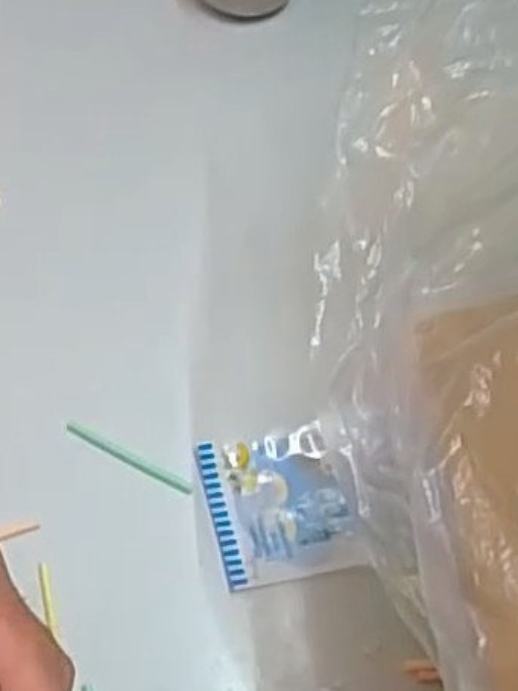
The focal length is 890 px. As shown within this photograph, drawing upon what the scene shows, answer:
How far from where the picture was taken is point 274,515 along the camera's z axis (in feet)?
1.25

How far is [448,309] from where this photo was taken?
0.986ft

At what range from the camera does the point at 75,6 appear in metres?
0.56

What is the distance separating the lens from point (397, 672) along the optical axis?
358mm

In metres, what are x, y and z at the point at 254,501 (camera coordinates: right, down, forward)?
(-0.003, 0.067, 0.383)

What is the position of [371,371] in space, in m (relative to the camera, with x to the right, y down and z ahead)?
(0.034, 0.008, 0.293)

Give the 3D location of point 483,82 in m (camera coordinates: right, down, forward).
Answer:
(0.069, -0.083, 0.296)

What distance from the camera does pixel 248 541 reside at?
0.37 m

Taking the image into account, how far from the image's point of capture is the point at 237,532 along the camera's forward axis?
0.38 metres

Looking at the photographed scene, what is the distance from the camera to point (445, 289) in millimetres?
307

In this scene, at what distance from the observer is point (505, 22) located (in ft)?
0.95

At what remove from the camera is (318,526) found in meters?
0.38
